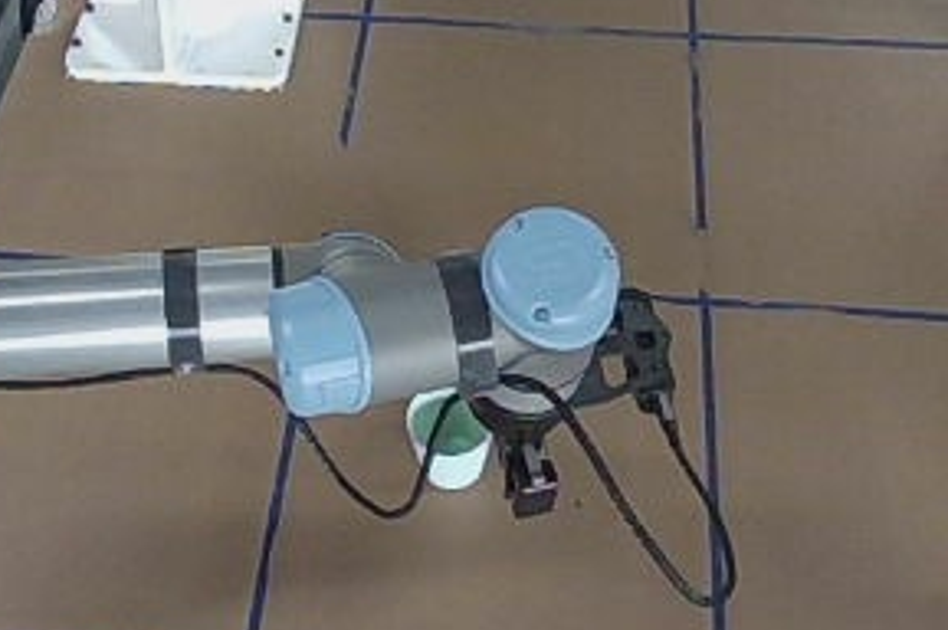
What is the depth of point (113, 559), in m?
1.07
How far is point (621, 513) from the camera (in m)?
1.10
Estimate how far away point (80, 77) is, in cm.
141.4
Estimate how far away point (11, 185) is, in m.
1.32
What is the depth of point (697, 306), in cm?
123.5
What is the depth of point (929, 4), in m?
1.50
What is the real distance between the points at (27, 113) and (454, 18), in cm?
51.3
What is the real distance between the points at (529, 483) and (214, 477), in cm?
40.4
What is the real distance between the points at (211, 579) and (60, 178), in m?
0.52
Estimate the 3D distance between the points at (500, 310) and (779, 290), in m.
0.66
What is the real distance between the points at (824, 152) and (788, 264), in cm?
16.9
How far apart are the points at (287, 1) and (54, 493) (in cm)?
66.6
